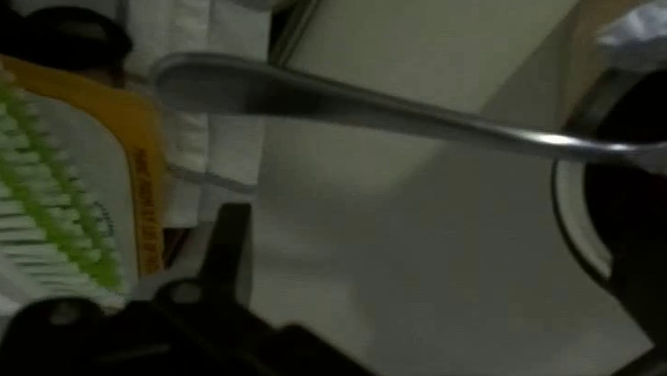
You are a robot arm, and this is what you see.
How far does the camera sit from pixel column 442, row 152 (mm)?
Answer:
233 millimeters
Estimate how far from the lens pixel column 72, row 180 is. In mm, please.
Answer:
216 millimeters
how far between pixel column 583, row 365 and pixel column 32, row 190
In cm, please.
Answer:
21.2 centimeters
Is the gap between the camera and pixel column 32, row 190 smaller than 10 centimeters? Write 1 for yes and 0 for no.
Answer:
0
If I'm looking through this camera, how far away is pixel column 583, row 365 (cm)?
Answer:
27.0 centimeters
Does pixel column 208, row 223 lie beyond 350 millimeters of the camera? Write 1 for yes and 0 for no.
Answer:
0
